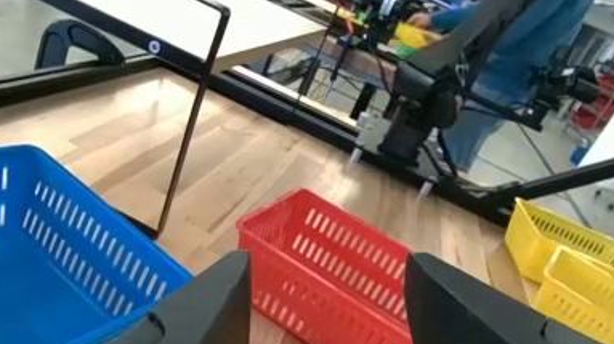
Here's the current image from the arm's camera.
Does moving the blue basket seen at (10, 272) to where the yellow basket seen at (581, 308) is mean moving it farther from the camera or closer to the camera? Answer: farther
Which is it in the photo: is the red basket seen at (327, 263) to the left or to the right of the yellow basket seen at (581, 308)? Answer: left
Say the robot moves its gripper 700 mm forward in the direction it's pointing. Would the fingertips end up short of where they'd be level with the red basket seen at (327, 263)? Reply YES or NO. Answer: NO.
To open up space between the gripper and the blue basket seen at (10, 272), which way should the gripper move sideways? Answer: right
